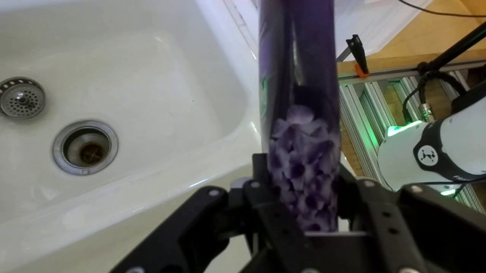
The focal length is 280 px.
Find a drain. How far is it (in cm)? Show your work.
Position in the image: (85, 147)
Edge pixels: (85, 120), (85, 174)
Apparent size = 174 - 120 = 54 px
Physical size ≈ 10.8 cm
Depth = focal length × physical size / apparent size = 280 × 10.8 / 54 = 56.0 cm
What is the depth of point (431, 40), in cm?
228.3
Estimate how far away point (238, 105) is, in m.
0.487
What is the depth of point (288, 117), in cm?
12.7
